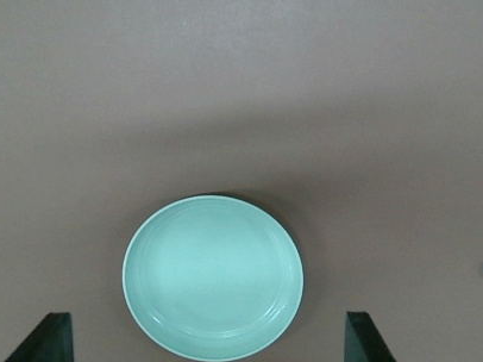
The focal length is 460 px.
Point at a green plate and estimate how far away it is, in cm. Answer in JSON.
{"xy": [213, 280], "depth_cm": 52.9}
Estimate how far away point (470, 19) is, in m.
0.468
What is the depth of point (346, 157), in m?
0.501
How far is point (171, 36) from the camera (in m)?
0.480
